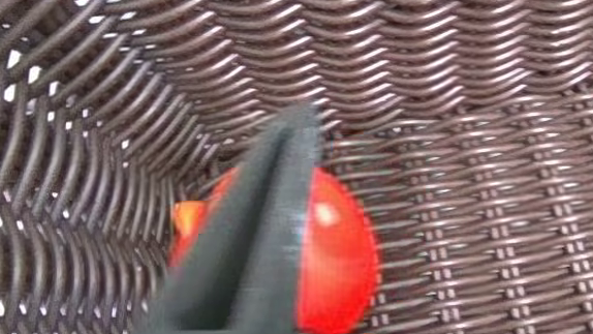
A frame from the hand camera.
Query: Report the depth value at pixel (x=135, y=186). Use cm.
Result: 18.9 centimeters
Query: Quick one: depth of pixel (x=103, y=308) (cm)?
Result: 16.8 centimeters
Query: Give me the depth of pixel (x=382, y=30). Use cm.
Result: 17.5 centimeters
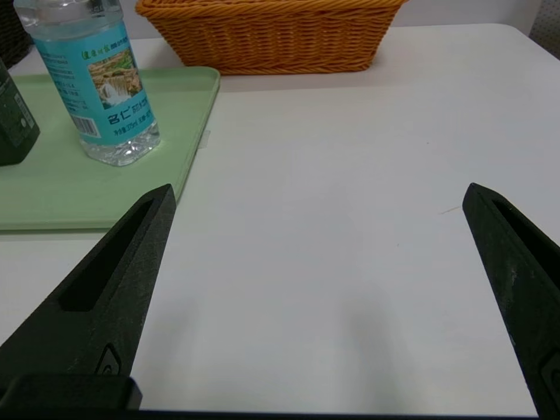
Query: Report the depth value at pixel (x=17, y=108). Use cm.
Result: 34.4 centimeters
Query: Quick one: depth of pixel (x=72, y=164) (cm)?
Result: 33.0 centimeters
Query: Give me the depth of pixel (x=49, y=256). Use cm.
Result: 25.3 centimeters
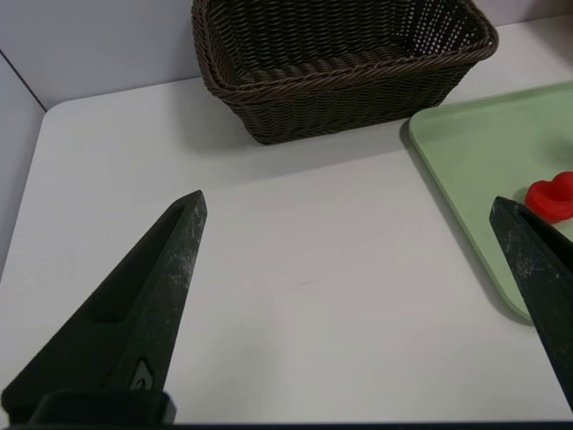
Query: Report the depth value at pixel (x=263, y=112). Use cm.
Result: 38.0 centimeters
Query: Quick one: depth of pixel (x=396, y=279) (cm)?
Result: 32.8 centimeters
Query: Give me the depth of pixel (x=272, y=37). Use cm.
Result: 49.2 centimeters
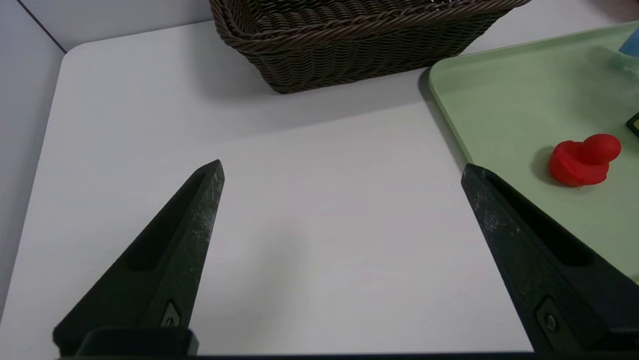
Query: Report the depth value at pixel (x=40, y=316). Use cm.
Result: 26.1 centimeters
Query: Quick one: depth of pixel (x=81, y=192) (cm)?
Result: 31.6 centimeters
Query: Give me the depth of pixel (x=515, y=176). Use cm.
Result: 30.0 centimeters
